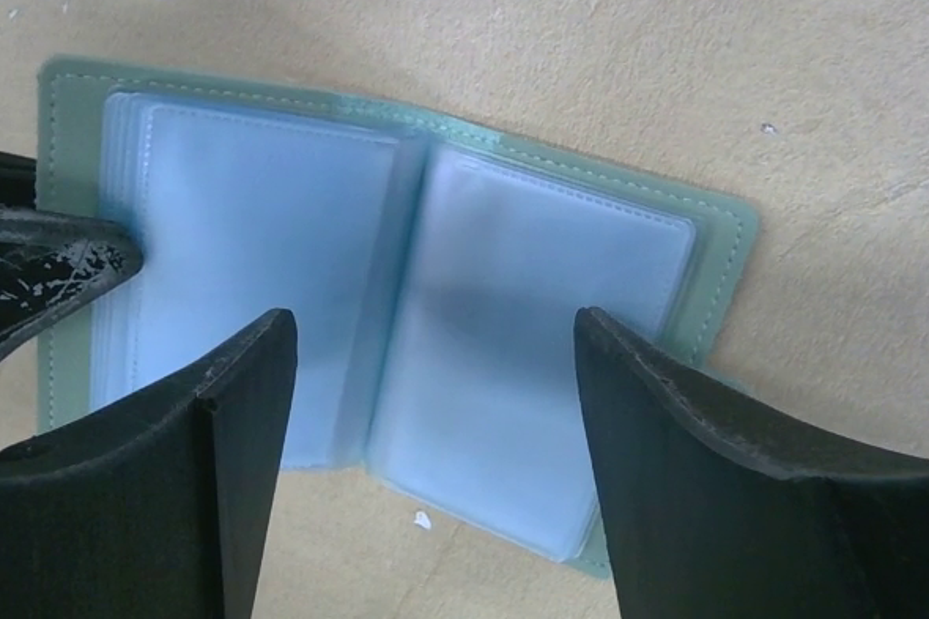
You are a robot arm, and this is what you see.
Say whether the arm needs to shift left or right to align with the holder seen at x=71, y=147. Left
how much further forward from fingertips to the holder seen at x=71, y=147
Answer in meters. 0.024 metres
